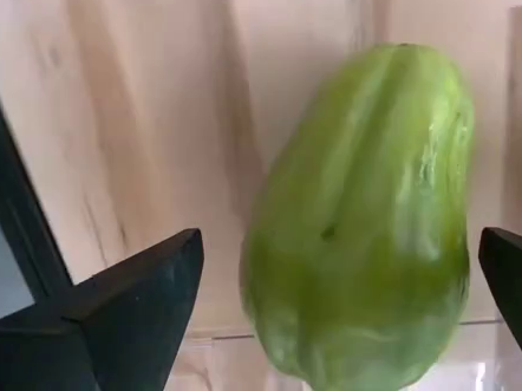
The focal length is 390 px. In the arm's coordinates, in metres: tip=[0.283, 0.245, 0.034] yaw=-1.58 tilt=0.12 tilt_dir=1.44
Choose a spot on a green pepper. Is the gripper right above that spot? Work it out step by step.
Green pepper: pixel (359, 202)
Going straight down, the gripper lands at: (349, 245)
Error right in the image ≈ 0.003 m
Error up in the image ≈ 0.019 m
Image right, in the arm's axes = (cos(yaw), sin(yaw)) = (cos(-1.58), sin(-1.58)) = (-0.009, -1.000)
Image up, in the arm's axes = (-sin(yaw), cos(yaw)) = (1.000, -0.009)
Move = error right · image right + error up · image up = 0.003 · (-0.009, -1.000) + 0.019 · (1.000, -0.009) = (0.019, -0.003) m
Goal = tip + move = (0.283, 0.245) + (0.019, -0.003) = (0.302, 0.242) m
Length of the move = √(0.019² + (-0.003)²) = 0.019 m
Lined up (within 0.02 m)? 0.019 < 0.02, so yes
